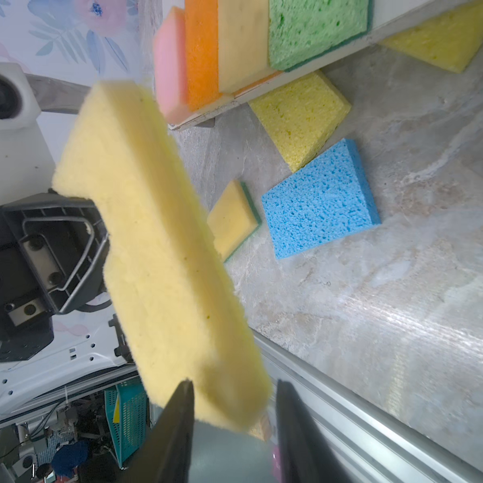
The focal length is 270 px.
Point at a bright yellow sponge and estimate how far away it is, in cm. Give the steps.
Location: (160, 234)
Edges: (84, 101), (236, 430)
Apparent size = sqrt((236 - 84)^2 + (430 - 101)^2) = 362 px
True size: about 12.1 cm
Distance from the camera = focal length * true size / apparent size = 270 * 12.1 / 362 = 9.0 cm
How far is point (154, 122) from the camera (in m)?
0.093
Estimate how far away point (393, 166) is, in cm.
22.5
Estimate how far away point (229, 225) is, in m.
0.387
